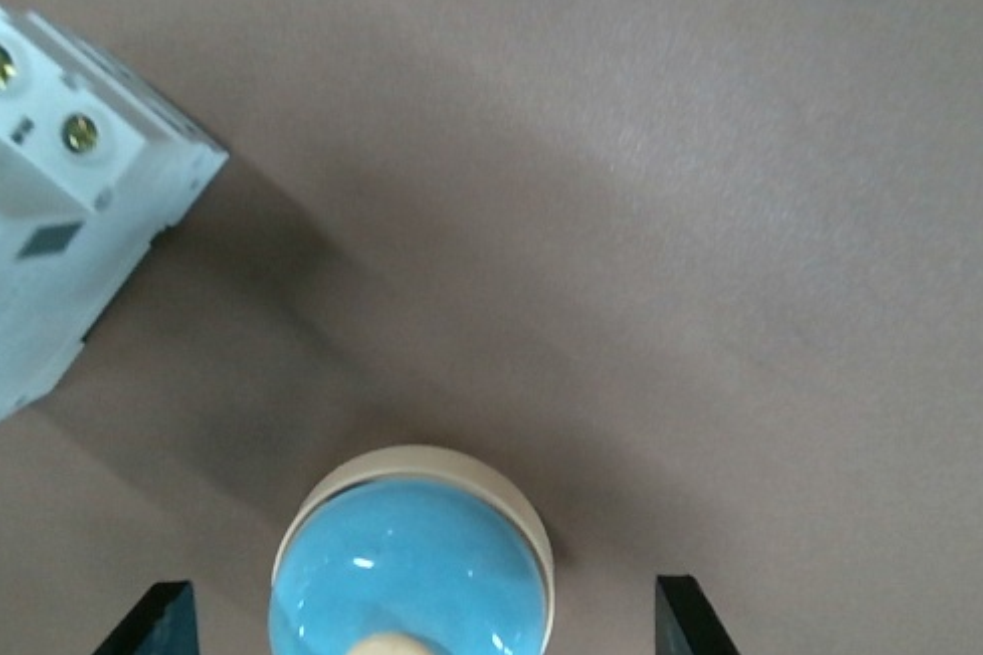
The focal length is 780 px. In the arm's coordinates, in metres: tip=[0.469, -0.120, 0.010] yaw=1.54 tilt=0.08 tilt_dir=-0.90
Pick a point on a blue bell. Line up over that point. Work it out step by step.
Blue bell: pixel (409, 597)
Going straight down, the gripper lands at: (425, 591)
Offset right in the picture: about -0.001 m
Offset up in the picture: about 0.008 m
Picture right, in the arm's axes = (cos(yaw), sin(yaw)) = (cos(1.54), sin(1.54)) = (0.031, 1.000)
Picture up, in the arm's axes = (-sin(yaw), cos(yaw)) = (-1.000, 0.031)
Move = offset right * picture right + offset up * picture up = -0.001 * (0.031, 1.000) + 0.008 * (-1.000, 0.031) = (-0.008, -0.001) m
Goal = tip + move = (0.469, -0.120) + (-0.008, -0.001) = (0.461, -0.121) m
Length of the move = sqrt((-0.008)^2 + (-0.001)^2) = 0.008 m
Already lined up (within 0.02 m)? 0.008 < 0.02, so yes
